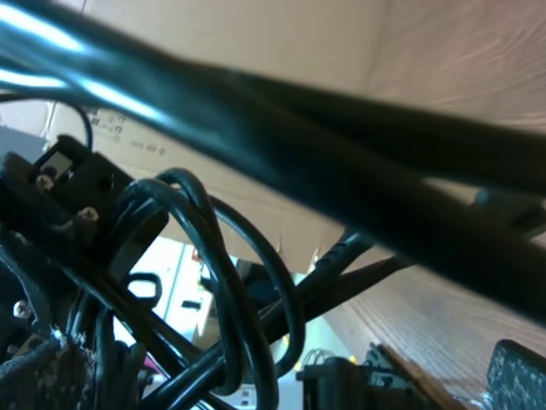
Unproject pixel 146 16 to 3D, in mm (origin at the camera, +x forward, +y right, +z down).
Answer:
(938, -286, -429)

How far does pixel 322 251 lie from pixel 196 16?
634mm

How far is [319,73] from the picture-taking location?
3.322 ft

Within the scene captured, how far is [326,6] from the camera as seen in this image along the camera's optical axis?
3.250ft

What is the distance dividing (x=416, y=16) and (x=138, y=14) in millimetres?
617

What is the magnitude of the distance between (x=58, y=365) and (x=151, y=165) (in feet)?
3.06

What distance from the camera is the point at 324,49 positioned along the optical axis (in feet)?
3.30

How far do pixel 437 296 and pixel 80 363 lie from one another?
21.05 inches

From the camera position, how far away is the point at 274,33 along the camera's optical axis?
98.3 centimetres

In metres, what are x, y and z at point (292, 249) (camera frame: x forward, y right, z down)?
(1.044, 0.054, 0.115)

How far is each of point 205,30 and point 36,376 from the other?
3.265 ft

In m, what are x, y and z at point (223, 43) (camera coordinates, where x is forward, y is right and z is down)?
(0.969, -0.117, -0.384)

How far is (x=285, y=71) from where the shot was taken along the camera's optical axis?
1.00 meters

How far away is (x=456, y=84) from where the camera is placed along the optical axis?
2.055 feet

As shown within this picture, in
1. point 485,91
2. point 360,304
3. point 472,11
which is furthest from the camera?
point 360,304

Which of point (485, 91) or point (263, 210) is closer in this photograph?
point (485, 91)

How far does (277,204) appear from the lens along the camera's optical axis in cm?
102.7

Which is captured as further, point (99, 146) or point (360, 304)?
point (99, 146)

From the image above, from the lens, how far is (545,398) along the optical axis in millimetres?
72

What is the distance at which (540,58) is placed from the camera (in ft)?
1.54

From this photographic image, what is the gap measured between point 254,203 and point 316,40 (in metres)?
0.43

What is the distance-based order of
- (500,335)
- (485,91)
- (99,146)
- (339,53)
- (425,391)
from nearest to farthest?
(500,335) → (425,391) → (485,91) → (99,146) → (339,53)
